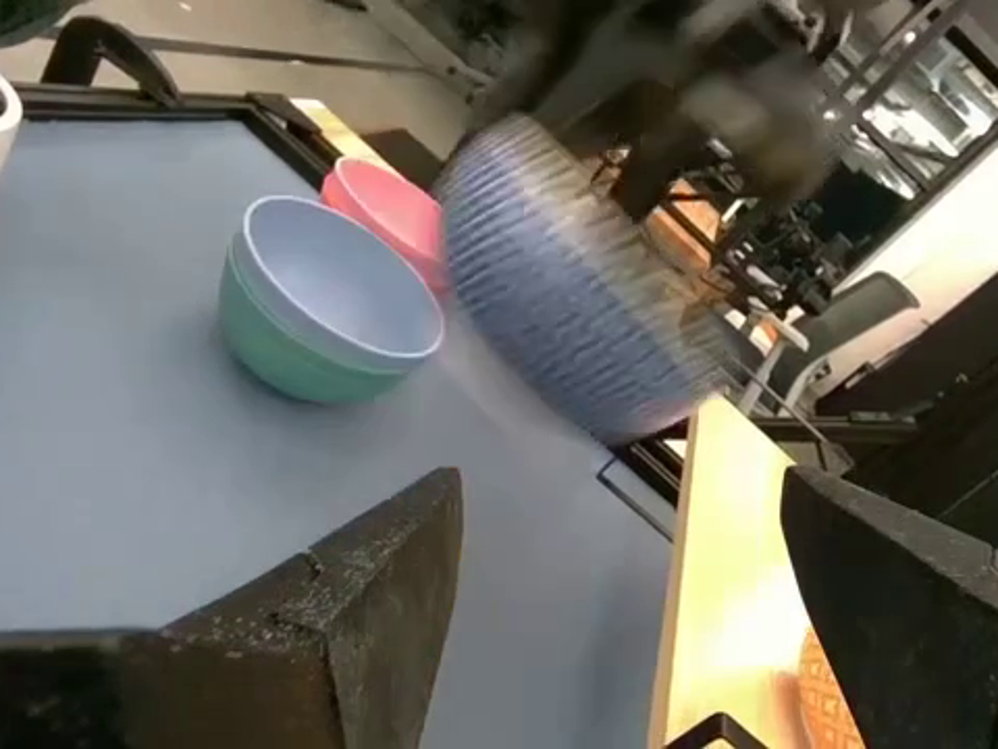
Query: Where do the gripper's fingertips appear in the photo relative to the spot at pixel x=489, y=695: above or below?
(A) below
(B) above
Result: (B) above
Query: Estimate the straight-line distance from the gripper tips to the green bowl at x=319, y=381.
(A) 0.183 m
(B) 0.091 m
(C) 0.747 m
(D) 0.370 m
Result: (D) 0.370 m
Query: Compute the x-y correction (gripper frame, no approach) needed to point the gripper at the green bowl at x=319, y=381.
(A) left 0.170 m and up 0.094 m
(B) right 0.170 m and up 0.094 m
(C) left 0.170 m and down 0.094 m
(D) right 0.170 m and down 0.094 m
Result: (C) left 0.170 m and down 0.094 m
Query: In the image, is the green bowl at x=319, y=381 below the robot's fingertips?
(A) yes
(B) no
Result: (B) no
